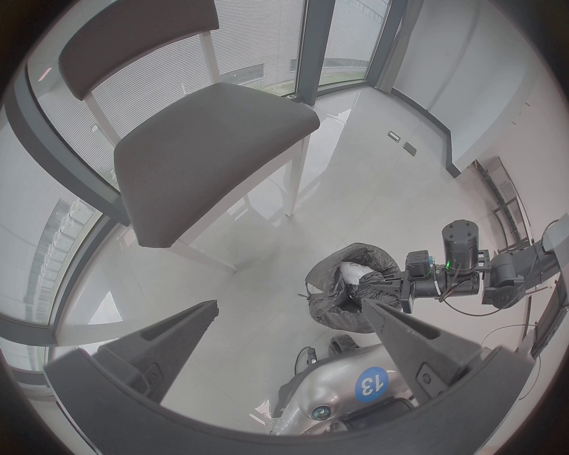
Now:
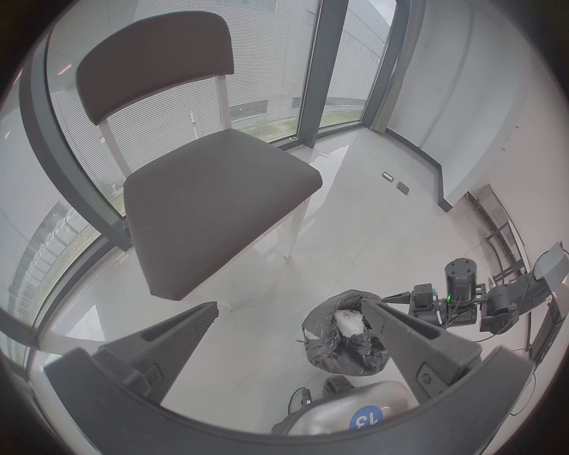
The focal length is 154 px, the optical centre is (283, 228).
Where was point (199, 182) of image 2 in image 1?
[187, 132]
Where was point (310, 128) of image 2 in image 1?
[309, 85]
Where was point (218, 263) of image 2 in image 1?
[206, 203]
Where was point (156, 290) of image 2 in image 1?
[144, 240]
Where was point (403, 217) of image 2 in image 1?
[409, 178]
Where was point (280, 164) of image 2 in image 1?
[272, 107]
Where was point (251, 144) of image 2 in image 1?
[242, 93]
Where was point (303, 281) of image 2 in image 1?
[306, 239]
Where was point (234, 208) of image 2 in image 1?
[222, 149]
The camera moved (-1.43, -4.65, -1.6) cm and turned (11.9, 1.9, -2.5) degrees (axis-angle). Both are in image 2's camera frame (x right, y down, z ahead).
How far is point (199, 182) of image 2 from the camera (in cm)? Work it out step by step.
Same point in image 1: (187, 132)
Lens distortion: too large to triangulate
Depth: about 26.2 cm
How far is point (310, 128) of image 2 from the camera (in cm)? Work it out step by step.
Same point in image 1: (309, 85)
Lens distortion: too large to triangulate
Depth: about 110.3 cm
